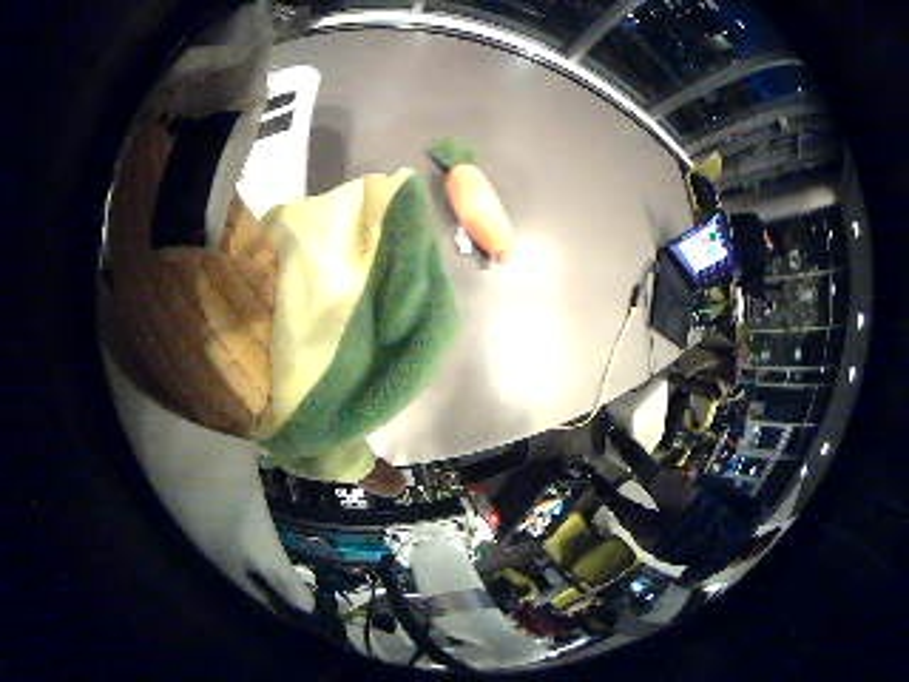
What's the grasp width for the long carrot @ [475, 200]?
2.5 in
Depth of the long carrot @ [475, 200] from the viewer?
10.8 in
